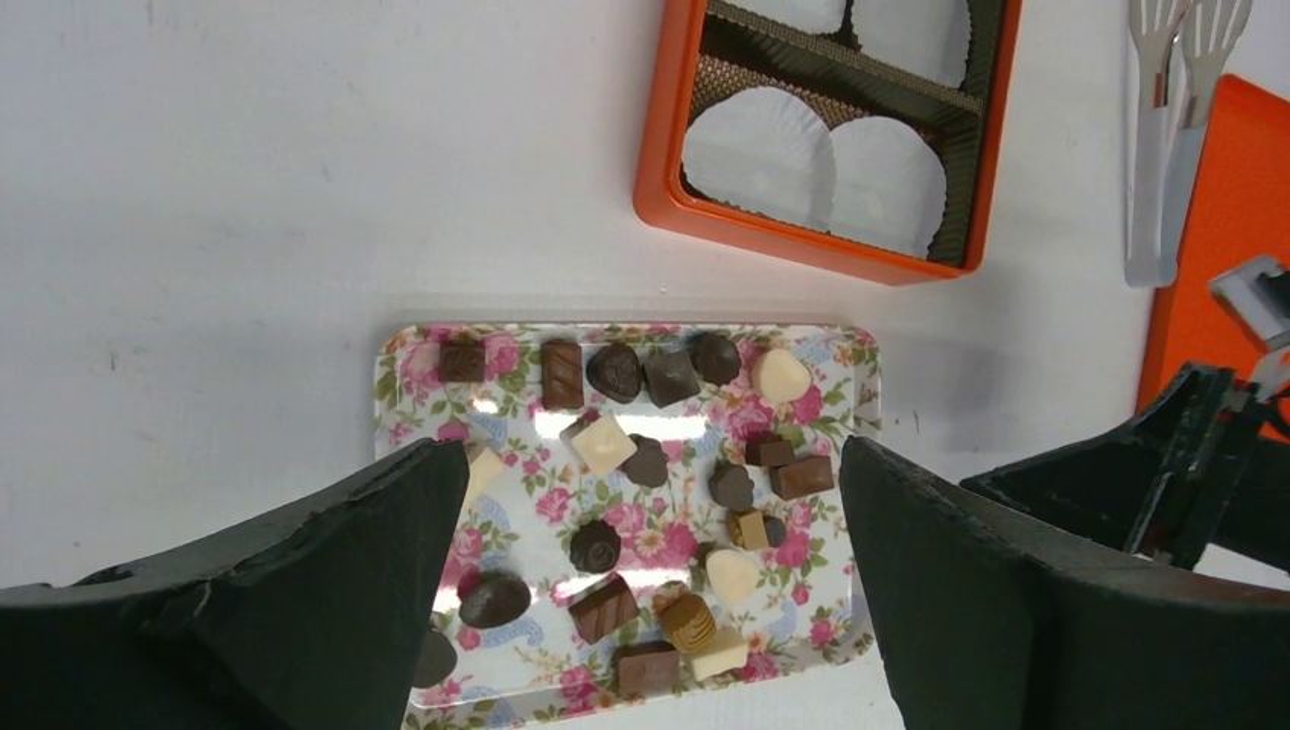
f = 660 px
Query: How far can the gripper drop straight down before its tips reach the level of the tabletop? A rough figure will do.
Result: 0.22 metres
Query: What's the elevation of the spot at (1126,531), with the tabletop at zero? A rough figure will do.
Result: 0.15 metres
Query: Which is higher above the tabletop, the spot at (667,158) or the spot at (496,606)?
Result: the spot at (667,158)
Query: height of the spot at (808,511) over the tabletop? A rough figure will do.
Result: 0.00 metres
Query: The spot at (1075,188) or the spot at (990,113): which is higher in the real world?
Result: the spot at (990,113)
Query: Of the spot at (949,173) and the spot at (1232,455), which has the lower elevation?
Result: the spot at (949,173)
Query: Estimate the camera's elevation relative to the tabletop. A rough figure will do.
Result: 0.36 metres
